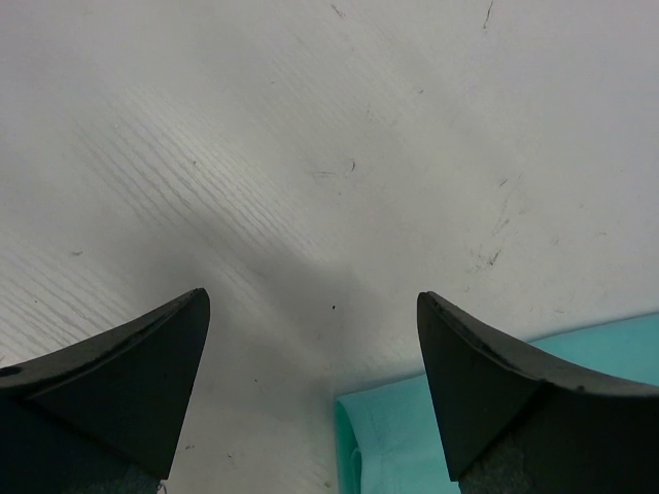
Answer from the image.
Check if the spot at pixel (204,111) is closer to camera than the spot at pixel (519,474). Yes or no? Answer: no
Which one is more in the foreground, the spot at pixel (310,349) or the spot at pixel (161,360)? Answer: the spot at pixel (161,360)
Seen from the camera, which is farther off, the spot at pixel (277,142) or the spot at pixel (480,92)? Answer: the spot at pixel (480,92)
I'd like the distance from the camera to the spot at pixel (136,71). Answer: 6.5 in
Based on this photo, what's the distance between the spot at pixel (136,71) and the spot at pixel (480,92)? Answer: 6.7 in
